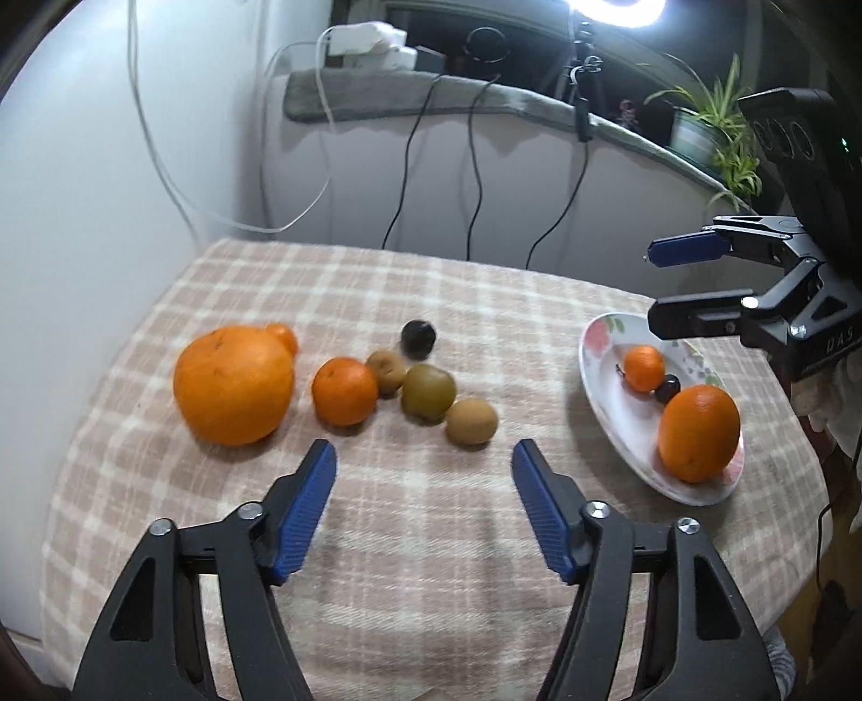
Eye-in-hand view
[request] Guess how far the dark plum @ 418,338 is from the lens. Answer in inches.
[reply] 9.0 inches
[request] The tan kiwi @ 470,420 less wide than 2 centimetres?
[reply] nope
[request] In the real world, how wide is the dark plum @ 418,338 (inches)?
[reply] 1.0 inches
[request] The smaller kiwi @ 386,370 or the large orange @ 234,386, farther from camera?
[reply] the smaller kiwi
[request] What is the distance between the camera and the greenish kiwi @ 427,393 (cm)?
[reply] 19.0 centimetres
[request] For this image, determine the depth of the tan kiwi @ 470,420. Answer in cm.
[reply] 18.1 centimetres
